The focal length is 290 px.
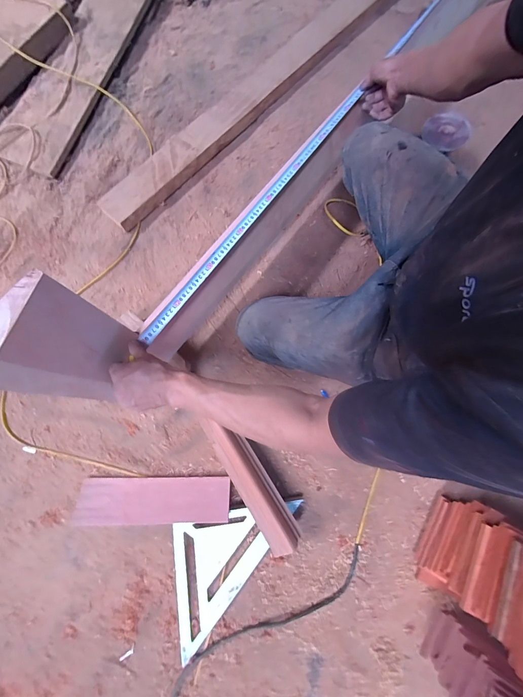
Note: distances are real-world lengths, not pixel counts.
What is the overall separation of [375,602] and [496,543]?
1.003 ft

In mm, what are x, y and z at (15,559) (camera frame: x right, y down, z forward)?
(-562, 483, 662)

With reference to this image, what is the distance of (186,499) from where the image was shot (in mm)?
656

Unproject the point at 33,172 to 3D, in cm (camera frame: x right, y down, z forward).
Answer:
(-67.2, -51.8, 85.5)

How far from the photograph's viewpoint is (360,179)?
1.974 ft

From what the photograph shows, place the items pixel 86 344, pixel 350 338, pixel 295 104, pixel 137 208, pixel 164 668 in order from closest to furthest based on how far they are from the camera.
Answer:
pixel 86 344 < pixel 350 338 < pixel 164 668 < pixel 137 208 < pixel 295 104

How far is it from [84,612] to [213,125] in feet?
4.219

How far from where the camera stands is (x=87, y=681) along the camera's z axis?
62.2cm

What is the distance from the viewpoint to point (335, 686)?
0.611 metres

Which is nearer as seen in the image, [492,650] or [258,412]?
[258,412]

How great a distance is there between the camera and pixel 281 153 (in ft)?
2.848

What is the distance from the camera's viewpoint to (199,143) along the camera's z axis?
83.2 cm

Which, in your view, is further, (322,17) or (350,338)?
(322,17)

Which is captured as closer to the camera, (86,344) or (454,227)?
(454,227)

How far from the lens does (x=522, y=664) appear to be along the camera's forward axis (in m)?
0.413

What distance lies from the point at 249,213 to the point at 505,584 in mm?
807

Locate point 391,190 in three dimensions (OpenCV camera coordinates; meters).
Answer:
(0.252, -0.306, 0.563)

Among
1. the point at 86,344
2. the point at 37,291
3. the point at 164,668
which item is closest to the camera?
the point at 37,291

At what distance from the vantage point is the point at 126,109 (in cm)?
89.9

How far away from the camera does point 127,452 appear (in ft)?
2.326

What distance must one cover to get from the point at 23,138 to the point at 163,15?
0.655m

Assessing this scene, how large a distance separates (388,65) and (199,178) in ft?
1.718

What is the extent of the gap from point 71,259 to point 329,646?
3.758ft
